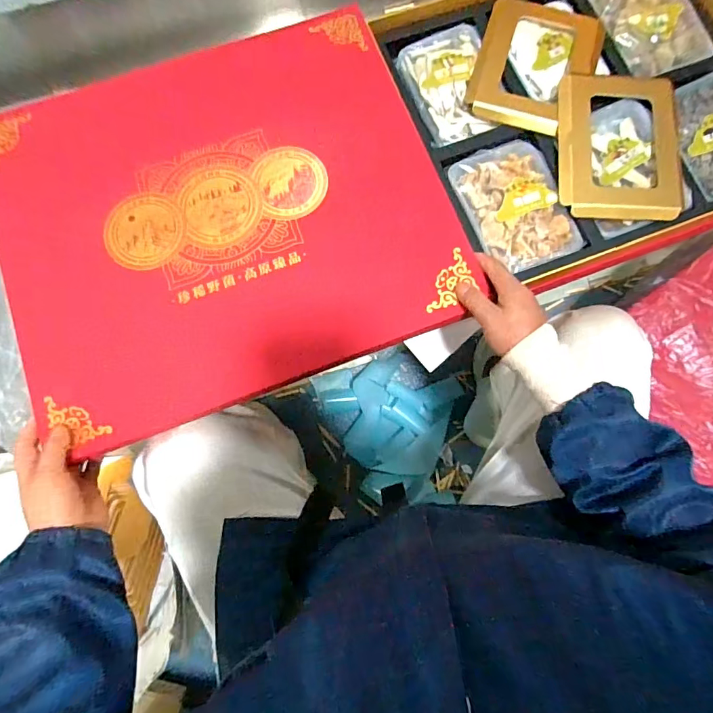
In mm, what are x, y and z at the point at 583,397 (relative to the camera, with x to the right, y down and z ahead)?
(196, 35, 377)

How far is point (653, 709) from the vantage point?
0.692ft

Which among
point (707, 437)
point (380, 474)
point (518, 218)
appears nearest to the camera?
point (518, 218)

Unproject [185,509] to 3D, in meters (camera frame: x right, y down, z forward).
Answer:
(-0.170, 0.153, 0.463)

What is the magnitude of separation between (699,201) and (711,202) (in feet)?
0.051

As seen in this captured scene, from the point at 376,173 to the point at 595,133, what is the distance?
31.3 cm

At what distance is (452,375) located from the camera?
36.77 inches

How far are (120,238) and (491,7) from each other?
580 mm

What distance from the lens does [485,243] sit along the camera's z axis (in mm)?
543

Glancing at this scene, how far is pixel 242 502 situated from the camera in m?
0.474

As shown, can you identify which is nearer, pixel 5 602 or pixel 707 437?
pixel 5 602

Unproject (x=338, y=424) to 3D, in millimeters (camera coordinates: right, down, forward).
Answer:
(-34, 141, 938)

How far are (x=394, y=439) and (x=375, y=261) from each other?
504 millimetres

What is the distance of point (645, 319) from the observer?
69.4cm

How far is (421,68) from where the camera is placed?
599 mm

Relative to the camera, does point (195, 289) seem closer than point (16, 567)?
No

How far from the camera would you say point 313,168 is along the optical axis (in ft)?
1.654

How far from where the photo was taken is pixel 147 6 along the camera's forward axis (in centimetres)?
69.7

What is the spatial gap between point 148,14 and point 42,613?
0.808m

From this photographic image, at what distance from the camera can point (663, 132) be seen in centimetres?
54.4

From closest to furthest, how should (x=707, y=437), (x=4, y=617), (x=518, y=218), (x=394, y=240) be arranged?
(x=4, y=617), (x=394, y=240), (x=518, y=218), (x=707, y=437)

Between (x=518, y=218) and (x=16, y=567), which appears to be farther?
(x=518, y=218)

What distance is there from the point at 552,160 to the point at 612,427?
0.375 meters
